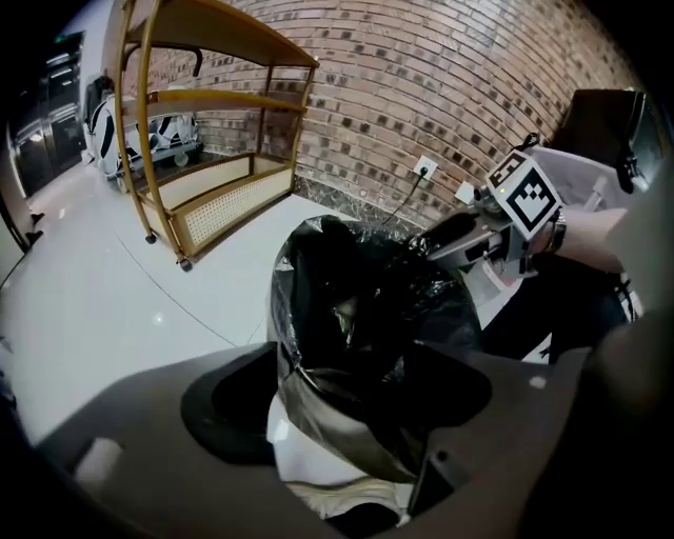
Distance, the surface at column 229, row 247 to the surface at column 318, row 197? Tell me briefly.
Close to 55cm.
i need the depth for the surface at column 411, row 184
Tell me briefly.
Looks like 69cm.
What is the depth value of the surface at column 464, row 240? Tell me briefly.
The depth is 17cm.
For my depth test, please say which of the surface at column 270, row 226 and the surface at column 318, row 197 is the farther object. Tell me briefly.
I'd go with the surface at column 318, row 197.
How much extra depth does the surface at column 453, row 204 have over the surface at column 229, row 247? Tell me briefly.
Approximately 19cm.
Tell me the distance from the viewpoint to the surface at column 459, row 244. Tell me briefly.
It's about 17cm away.
Give the 3D distance separating the surface at column 411, row 184 and the surface at column 270, row 226. Tell me briefly.
Somewhere around 68cm.
